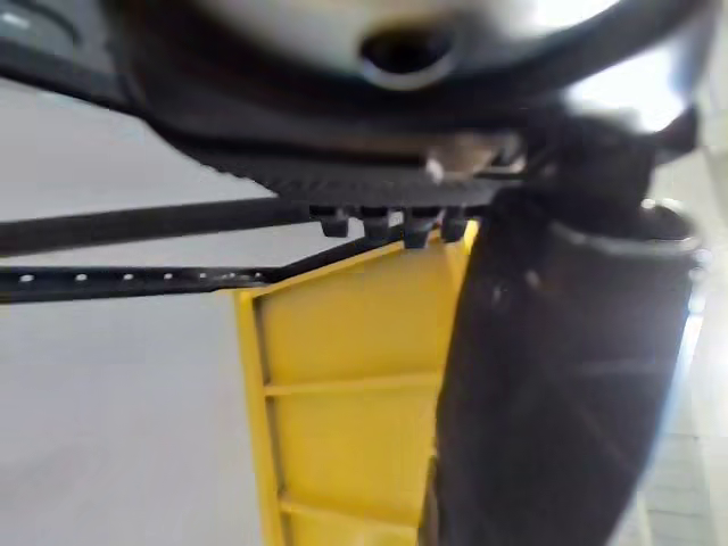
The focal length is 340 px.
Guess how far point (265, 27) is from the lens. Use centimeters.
It's 4.1 centimeters away.
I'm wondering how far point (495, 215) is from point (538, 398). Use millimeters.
Close to 34 millimeters.
